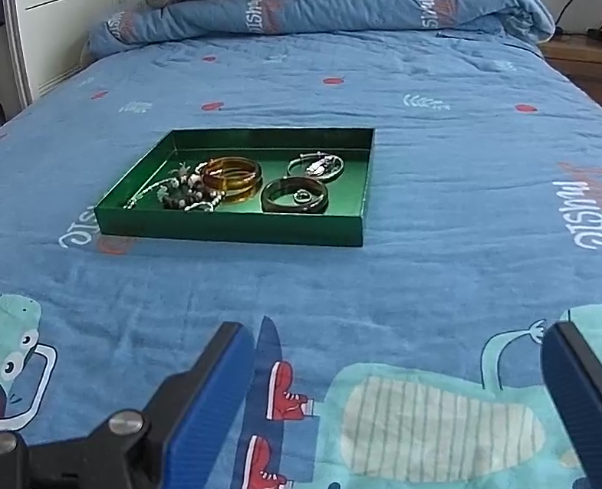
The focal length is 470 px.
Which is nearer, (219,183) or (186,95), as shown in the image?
(219,183)

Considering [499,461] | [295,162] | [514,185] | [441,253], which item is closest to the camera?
[499,461]

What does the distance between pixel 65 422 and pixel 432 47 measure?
3.893 feet

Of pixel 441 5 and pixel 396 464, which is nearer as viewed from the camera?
pixel 396 464

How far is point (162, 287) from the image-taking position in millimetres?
430

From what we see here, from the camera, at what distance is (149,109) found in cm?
87.0

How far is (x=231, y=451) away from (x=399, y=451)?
0.361 ft

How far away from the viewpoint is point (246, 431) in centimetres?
30.4

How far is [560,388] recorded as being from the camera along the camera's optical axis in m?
0.093

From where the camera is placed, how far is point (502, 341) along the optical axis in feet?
1.081

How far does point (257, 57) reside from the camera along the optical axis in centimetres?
115.3

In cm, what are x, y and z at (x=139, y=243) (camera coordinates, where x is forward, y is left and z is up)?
(49.2, 17.7, -0.2)

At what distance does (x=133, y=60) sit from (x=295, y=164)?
997mm

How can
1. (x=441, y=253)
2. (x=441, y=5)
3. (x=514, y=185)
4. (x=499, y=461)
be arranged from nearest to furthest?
(x=499, y=461) → (x=441, y=253) → (x=514, y=185) → (x=441, y=5)

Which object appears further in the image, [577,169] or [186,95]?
[186,95]

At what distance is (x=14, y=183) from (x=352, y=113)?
1.922 feet

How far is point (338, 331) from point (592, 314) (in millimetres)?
209

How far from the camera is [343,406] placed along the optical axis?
31.2 cm

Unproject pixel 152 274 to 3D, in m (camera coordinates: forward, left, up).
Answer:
(0.448, 0.147, -0.031)

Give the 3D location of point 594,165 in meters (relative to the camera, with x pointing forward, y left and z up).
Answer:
(0.545, -0.397, 0.104)

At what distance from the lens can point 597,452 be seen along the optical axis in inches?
2.83

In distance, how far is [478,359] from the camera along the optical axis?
321 millimetres

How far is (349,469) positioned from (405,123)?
567mm
